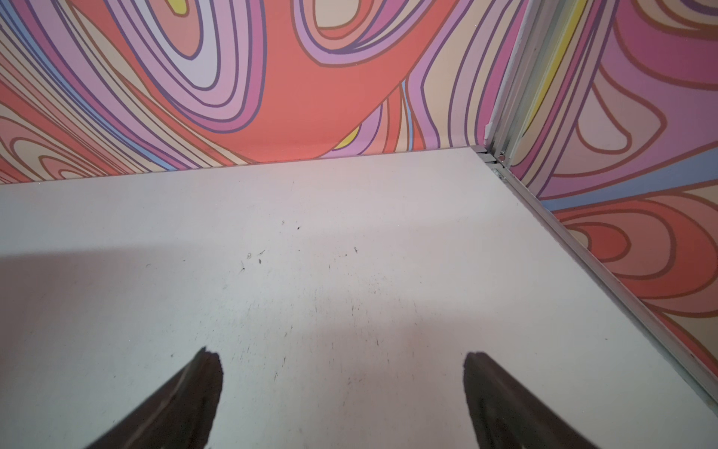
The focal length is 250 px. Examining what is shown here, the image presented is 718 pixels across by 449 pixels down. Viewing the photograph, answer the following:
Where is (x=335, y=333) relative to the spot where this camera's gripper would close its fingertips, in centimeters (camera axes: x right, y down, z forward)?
(-1.0, 3.0, 10.3)

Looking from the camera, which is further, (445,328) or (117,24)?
(117,24)

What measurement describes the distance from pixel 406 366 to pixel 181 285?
0.688ft

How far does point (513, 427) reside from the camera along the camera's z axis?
0.229ft

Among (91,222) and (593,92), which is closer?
(593,92)

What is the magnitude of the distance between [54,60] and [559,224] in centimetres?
68.3

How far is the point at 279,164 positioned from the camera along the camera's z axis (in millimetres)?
386

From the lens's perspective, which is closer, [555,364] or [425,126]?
[555,364]

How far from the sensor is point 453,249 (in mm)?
256

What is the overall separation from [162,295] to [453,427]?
0.251 m

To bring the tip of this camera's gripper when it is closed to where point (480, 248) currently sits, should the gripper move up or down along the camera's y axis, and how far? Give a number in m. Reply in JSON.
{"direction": "up", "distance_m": 0.027}

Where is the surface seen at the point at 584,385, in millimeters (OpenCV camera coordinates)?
(159, 101, 168)

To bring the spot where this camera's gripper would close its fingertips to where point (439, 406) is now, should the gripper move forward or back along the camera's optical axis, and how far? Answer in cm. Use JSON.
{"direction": "forward", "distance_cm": 6.6}

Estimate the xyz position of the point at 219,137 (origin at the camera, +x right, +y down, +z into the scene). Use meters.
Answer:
(-0.205, -0.131, 0.406)

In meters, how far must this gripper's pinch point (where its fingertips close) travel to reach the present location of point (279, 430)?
0.101

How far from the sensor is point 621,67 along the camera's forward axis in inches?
9.45

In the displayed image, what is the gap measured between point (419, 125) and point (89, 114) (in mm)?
503

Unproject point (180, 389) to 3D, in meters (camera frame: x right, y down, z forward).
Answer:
(-0.049, 0.046, 0.075)

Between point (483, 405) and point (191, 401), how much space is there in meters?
0.094

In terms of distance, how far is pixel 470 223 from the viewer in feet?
0.923

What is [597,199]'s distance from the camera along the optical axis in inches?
10.79

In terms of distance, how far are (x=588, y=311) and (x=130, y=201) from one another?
0.511 metres

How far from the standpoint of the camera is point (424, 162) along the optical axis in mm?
375

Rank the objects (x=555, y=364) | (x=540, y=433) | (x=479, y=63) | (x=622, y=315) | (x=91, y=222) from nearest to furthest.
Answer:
1. (x=540, y=433)
2. (x=555, y=364)
3. (x=622, y=315)
4. (x=91, y=222)
5. (x=479, y=63)

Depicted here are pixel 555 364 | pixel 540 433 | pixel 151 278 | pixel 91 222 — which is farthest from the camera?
pixel 91 222

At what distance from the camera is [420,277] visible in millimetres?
233

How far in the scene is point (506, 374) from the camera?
77 mm
